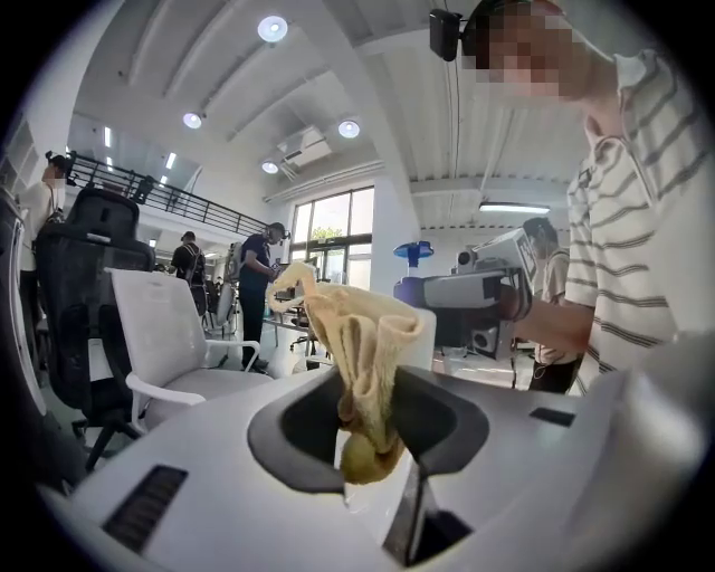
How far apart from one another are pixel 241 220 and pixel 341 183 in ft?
11.142

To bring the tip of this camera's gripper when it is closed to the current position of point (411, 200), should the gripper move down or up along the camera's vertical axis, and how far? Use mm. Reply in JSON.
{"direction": "up", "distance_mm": 1301}

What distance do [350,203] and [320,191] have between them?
3.522 feet

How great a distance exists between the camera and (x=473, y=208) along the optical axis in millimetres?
2508

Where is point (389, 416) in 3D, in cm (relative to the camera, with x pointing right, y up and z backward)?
(1.7, -7.5, -8.3)

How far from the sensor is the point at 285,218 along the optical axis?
5440mm

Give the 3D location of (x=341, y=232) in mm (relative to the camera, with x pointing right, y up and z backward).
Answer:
(-562, 1623, -5048)

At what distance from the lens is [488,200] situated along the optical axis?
2.052 m

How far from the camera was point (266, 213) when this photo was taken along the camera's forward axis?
216.02 inches

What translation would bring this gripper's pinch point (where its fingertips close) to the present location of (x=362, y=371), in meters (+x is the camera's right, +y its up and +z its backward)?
(-0.006, 0.007, 0.025)

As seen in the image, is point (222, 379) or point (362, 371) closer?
point (362, 371)

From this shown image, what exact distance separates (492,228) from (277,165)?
19.788 feet

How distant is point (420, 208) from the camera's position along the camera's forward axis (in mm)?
2811

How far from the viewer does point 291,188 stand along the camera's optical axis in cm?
487.6

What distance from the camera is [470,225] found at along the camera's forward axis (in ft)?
10.222

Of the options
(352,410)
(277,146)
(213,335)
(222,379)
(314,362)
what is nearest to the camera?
(352,410)

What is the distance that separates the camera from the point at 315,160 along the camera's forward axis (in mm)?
4577

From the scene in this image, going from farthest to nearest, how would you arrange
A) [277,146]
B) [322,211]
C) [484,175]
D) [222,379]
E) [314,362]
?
[322,211], [277,146], [484,175], [222,379], [314,362]

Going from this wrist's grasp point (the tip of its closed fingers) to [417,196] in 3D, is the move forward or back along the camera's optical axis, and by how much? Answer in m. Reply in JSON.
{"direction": "forward", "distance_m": 2.130}

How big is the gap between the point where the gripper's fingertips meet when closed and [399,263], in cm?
400.6

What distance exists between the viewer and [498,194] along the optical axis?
71.98 inches

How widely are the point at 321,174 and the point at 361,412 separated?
5.789 meters

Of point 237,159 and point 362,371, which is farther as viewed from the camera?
point 237,159

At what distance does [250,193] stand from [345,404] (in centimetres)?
667.5

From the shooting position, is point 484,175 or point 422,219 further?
point 422,219

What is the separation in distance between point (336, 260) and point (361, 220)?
4.630 feet

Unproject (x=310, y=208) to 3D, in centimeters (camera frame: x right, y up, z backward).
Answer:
(-172.6, 269.9, -547.6)
